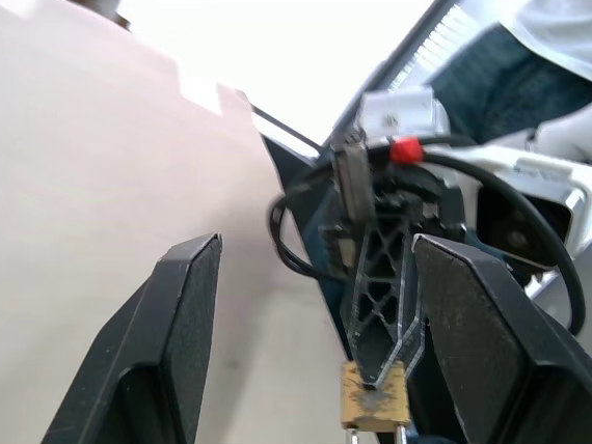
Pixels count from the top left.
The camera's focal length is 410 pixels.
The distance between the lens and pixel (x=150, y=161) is 350 millimetres.
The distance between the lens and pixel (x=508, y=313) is 69 millimetres.
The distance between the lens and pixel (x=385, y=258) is 171 millimetres.
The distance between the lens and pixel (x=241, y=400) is 234 millimetres.
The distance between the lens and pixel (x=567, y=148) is 303 millimetres.
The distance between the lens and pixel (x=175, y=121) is 429 millimetres.
